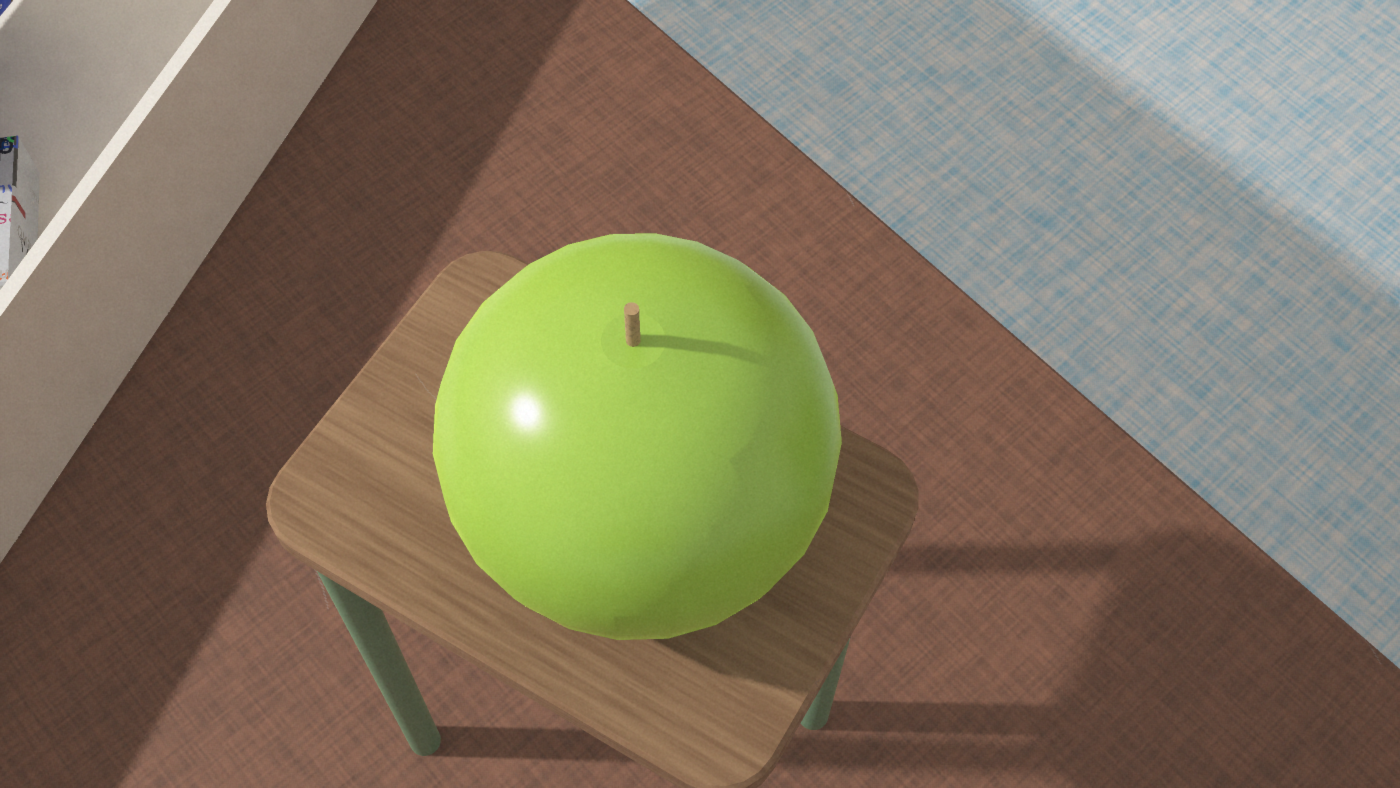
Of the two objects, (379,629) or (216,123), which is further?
(216,123)

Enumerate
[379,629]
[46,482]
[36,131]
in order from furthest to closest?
1. [36,131]
2. [46,482]
3. [379,629]

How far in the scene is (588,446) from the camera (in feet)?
0.852

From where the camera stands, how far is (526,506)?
264mm

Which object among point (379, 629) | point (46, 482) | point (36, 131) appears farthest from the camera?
point (36, 131)

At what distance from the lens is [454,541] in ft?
1.060

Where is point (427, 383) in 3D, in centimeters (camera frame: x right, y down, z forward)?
(-5.9, -0.2, 34.1)

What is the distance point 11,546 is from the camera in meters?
0.499

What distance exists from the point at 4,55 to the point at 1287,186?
1313 millimetres

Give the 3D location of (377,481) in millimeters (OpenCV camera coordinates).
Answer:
(-68, 18, 329)

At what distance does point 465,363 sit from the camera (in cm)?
27.6

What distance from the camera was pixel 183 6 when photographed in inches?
23.82

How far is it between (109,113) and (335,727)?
0.255m

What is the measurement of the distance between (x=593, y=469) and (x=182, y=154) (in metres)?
0.312

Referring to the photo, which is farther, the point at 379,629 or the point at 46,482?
the point at 46,482

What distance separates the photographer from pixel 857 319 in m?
0.545

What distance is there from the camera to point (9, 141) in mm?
544

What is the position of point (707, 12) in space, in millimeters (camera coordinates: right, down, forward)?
(8, -412, 1686)

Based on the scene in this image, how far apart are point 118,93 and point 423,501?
1.086 feet

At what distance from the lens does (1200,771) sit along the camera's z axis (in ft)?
1.541

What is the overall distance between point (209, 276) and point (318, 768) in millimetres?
184

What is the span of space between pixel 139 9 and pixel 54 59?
37mm

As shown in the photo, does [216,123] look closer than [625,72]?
Yes
